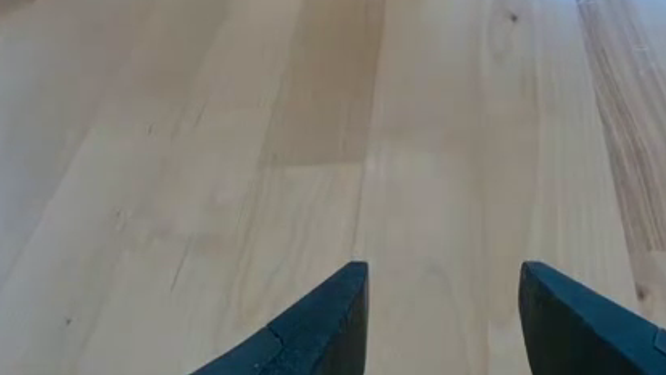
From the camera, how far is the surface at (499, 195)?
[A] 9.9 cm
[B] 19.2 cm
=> [B]
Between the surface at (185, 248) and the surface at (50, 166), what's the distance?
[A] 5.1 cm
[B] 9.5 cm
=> [B]
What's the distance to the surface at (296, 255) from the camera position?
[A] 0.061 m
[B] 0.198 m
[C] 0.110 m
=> [B]
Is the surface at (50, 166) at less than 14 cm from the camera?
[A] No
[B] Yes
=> [A]
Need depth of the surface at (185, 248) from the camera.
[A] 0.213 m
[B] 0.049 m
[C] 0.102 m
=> [A]
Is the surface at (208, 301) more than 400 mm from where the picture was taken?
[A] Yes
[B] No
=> [B]
